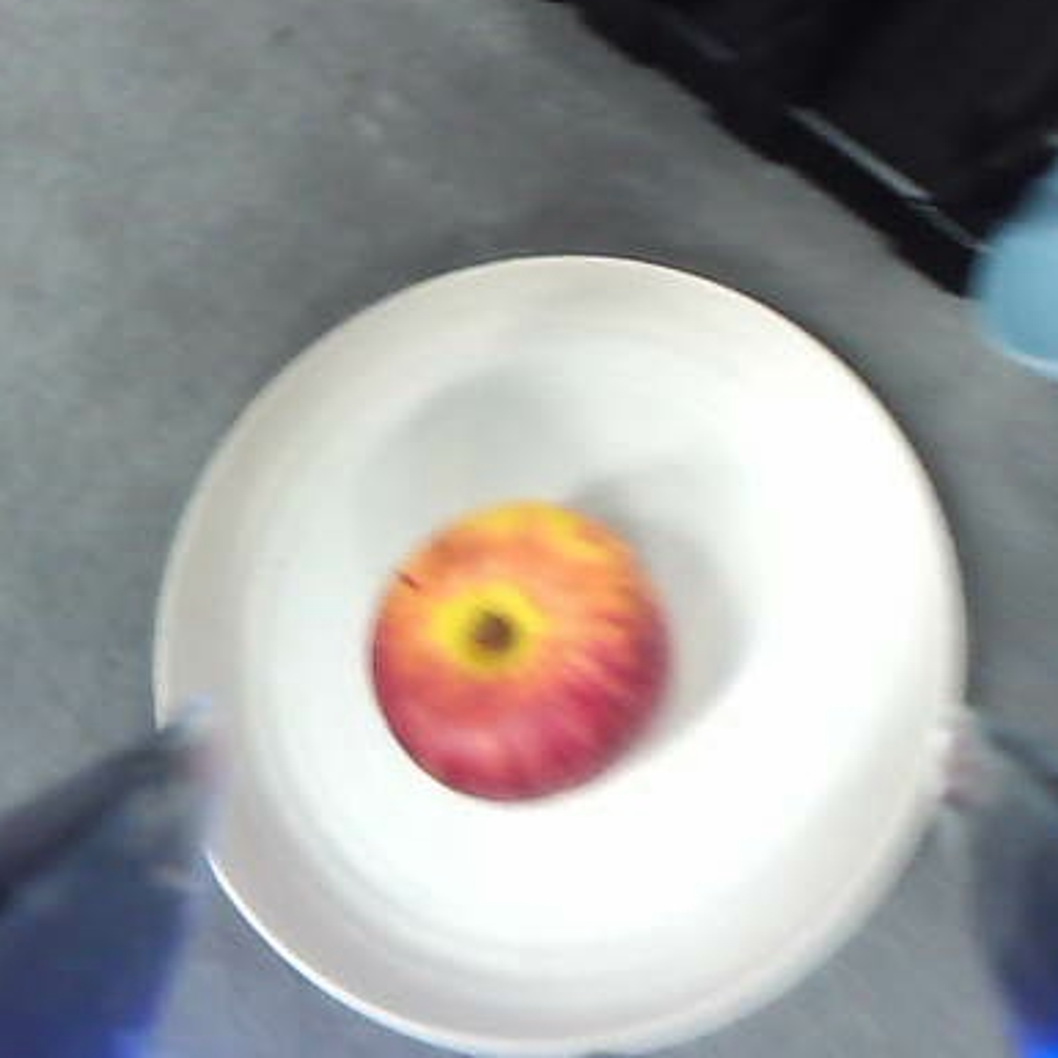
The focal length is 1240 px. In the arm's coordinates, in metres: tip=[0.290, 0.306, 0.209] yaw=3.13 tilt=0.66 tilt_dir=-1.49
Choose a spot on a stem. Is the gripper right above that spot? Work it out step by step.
Stem: at (493, 630)
Where the gripper would land: (628, 817)
Gap right in the image ≈ -0.027 m
Gap up in the image ≈ 0.037 m
Image right, in the arm's axes = (cos(yaw), sin(yaw)) = (cos(3.13), sin(3.13)) = (-1.000, 0.012)
Image up, in the arm's axes = (-sin(yaw), cos(yaw)) = (-0.012, -1.000)
Move = gap right · image right + gap up · image up = -0.027 · (-1.000, 0.012) + 0.037 · (-0.012, -1.000) = (0.027, -0.037) m
Goal = tip + move = (0.290, 0.306) + (0.027, -0.037) = (0.317, 0.269) m
Length of the move = √(0.027² + (-0.037)²) = 0.046 m
Lined up (within 0.02 m)? 0.046 ≥ 0.02, so no
